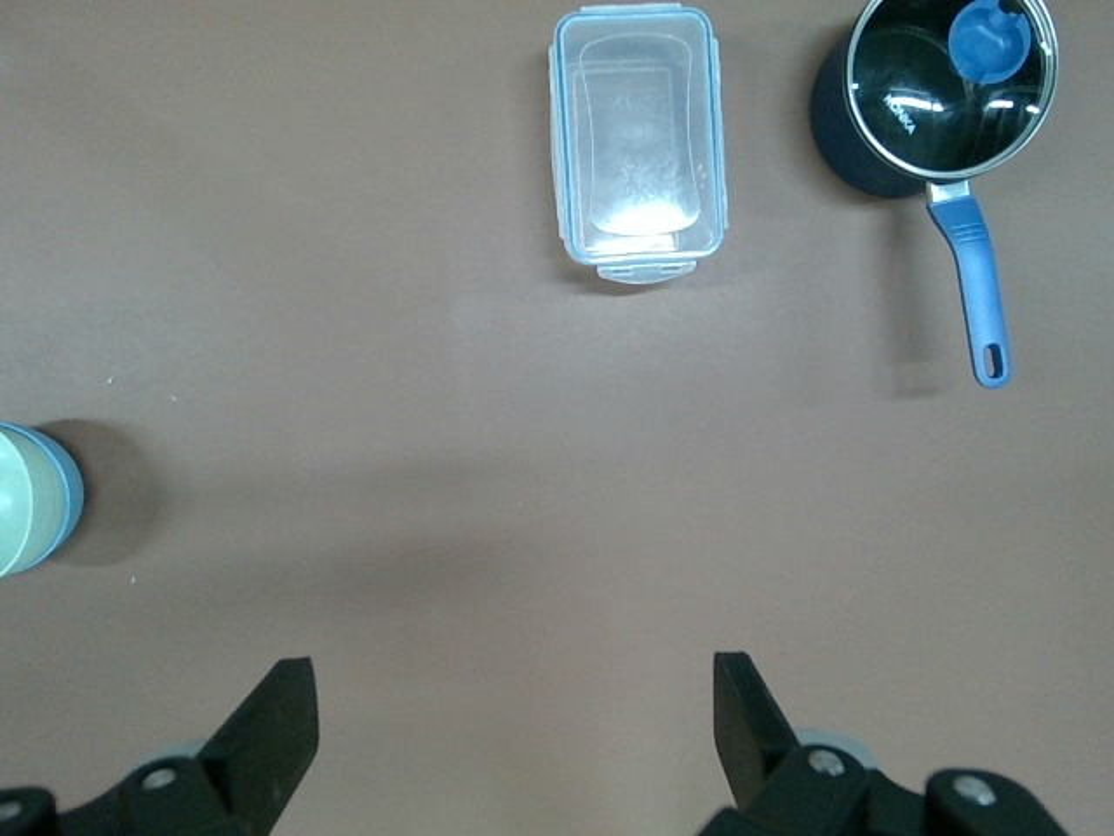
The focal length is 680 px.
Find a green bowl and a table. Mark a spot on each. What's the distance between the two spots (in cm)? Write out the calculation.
Green bowl: pixel (14, 497), depth ≈ 54.2 cm
Table: pixel (514, 706), depth ≈ 65.0 cm
Offset in the image plane ≈ 45.3 cm
Depth offset = 65.0 - 54.2 = 10.8 cm
Total distance = √(offset in the image plane² + depth offset²) = √(45.3² + 10.8²) = 46.6 cm
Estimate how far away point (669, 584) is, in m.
0.643
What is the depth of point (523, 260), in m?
0.617
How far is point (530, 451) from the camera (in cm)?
63.0
